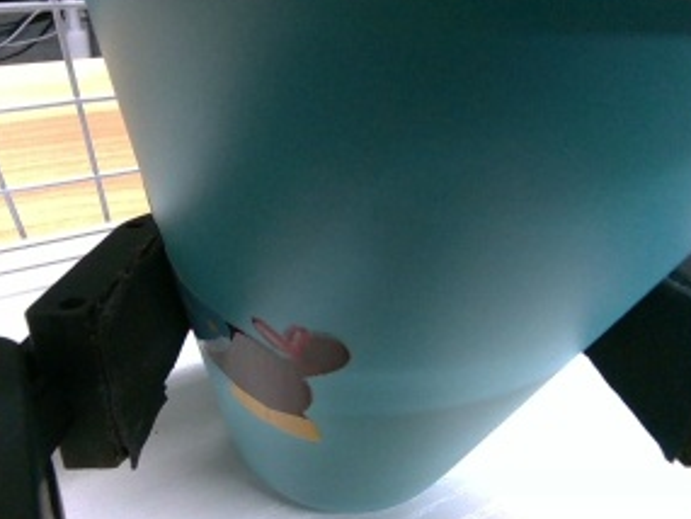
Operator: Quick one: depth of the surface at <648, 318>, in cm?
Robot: About 8.3 cm.
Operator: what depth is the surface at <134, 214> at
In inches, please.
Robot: 7.7 in or so.
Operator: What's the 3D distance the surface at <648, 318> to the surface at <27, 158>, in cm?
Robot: Close to 22.4 cm.
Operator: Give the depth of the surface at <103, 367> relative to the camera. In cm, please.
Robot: About 7.1 cm.
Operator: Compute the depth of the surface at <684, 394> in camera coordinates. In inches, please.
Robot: 3.1 in from the camera.
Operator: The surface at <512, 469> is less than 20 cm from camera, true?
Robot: Yep.
